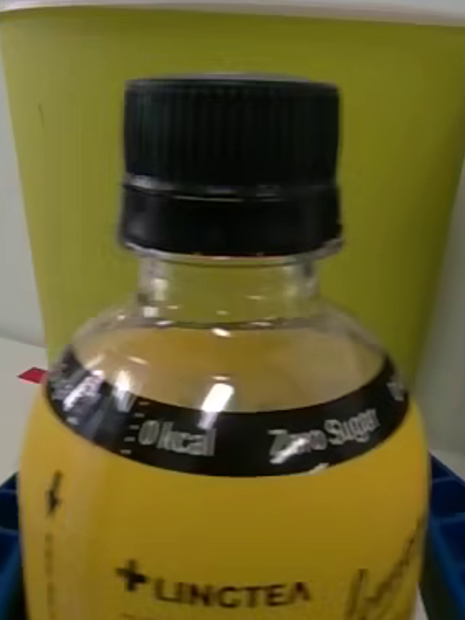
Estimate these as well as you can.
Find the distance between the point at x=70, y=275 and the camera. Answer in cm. Maybe 23.8 centimeters.
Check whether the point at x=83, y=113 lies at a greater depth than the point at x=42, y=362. no
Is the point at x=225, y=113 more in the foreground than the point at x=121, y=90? yes
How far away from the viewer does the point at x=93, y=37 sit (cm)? Somewhere near 18.7 centimeters.
